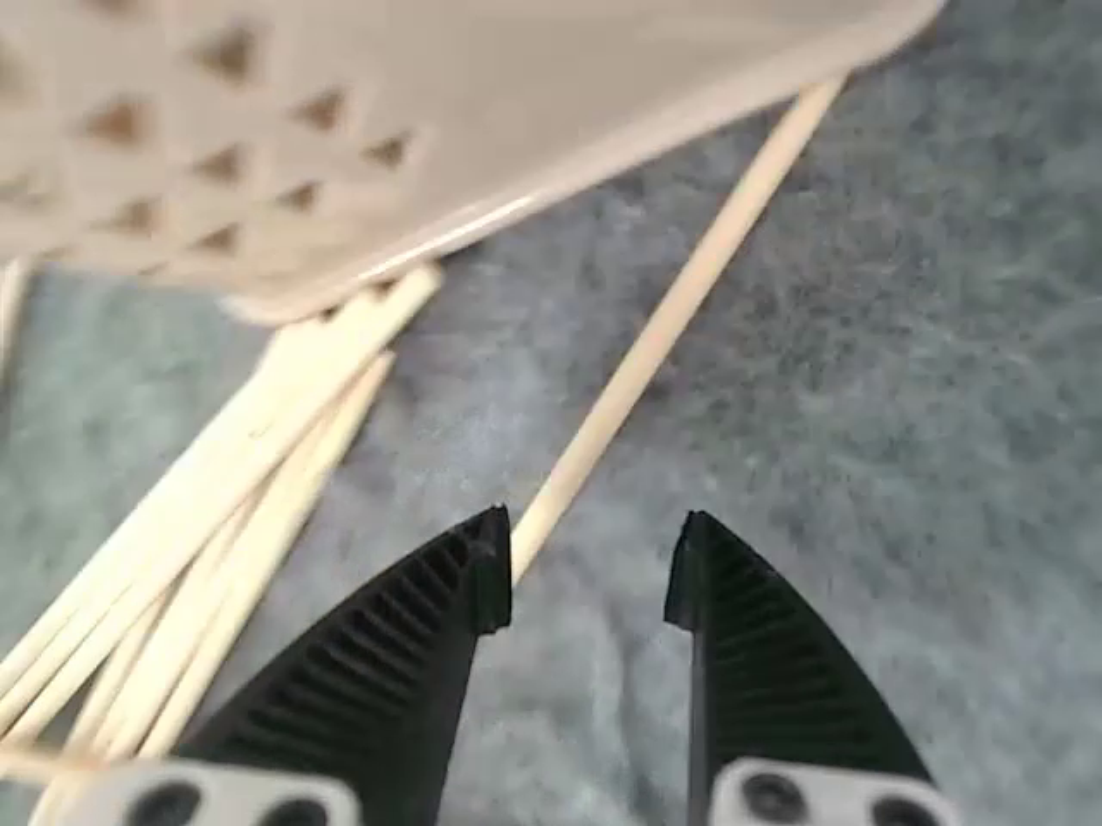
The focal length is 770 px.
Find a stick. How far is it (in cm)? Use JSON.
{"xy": [269, 534], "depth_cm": 16.7}
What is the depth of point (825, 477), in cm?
13.1
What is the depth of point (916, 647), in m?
0.127
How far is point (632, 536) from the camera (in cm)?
14.1
